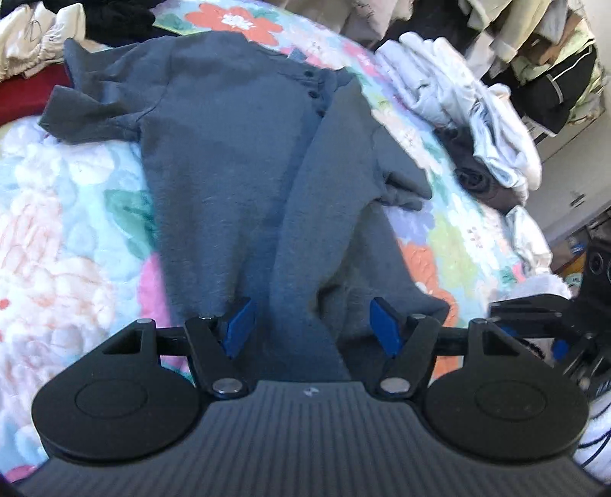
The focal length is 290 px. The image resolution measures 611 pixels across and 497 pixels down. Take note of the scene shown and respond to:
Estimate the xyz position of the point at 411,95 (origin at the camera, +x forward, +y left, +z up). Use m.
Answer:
(0.575, -0.237, 0.333)

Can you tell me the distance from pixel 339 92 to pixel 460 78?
0.406m

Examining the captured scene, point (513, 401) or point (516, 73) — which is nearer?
point (513, 401)

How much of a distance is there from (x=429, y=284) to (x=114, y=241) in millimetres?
302

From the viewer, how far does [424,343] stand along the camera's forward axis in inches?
3.06

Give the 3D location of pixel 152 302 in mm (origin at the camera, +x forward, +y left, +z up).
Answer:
(146, 92, -37)

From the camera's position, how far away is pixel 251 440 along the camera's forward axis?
4.5 cm

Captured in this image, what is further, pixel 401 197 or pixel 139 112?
pixel 401 197

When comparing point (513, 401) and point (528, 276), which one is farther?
point (528, 276)

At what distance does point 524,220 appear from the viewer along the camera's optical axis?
53.8 centimetres

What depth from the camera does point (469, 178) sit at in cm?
49.6

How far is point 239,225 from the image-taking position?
0.198m

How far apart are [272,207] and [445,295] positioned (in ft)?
0.756

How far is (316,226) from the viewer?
0.642ft

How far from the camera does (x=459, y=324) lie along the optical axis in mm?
298

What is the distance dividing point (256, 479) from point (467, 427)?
43 mm

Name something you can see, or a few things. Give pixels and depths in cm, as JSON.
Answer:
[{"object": "floral quilt", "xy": [69, 214], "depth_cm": 13.3}, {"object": "grey shirt", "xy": [229, 161], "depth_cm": 22.0}]

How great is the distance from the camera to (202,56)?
10.01 inches
